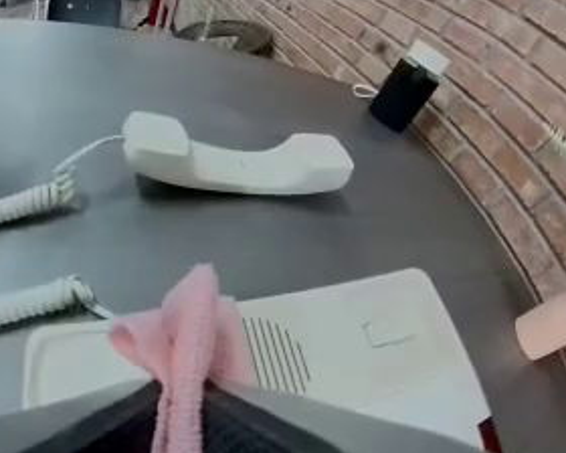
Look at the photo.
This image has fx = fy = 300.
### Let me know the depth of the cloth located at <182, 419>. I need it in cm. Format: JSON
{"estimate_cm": 8.9}

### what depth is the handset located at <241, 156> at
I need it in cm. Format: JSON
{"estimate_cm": 25.7}

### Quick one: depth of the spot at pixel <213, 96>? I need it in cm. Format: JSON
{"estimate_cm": 35.3}

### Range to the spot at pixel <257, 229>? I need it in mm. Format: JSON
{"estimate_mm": 241}

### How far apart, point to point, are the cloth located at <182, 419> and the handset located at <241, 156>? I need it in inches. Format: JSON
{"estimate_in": 8.3}

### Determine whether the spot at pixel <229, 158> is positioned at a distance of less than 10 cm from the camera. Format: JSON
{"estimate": false}

